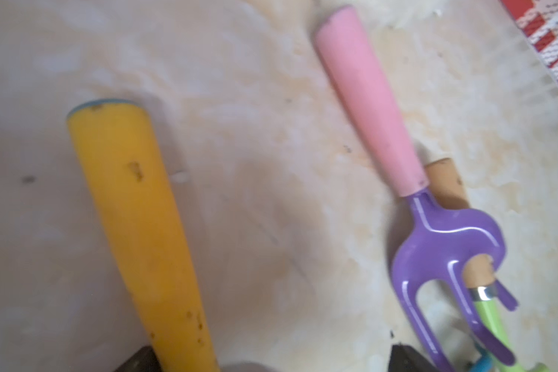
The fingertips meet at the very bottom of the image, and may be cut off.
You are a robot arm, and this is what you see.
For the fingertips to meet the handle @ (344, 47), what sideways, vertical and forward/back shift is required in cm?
right by 3.7, up by 10.4, forward by 9.5
